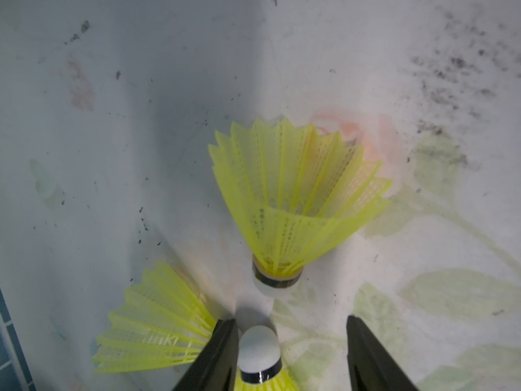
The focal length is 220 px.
Tell me if the tool tip is pointed at the shuttlecock at [262, 375] with no more than 1 in of miss. Return a boolean.
false
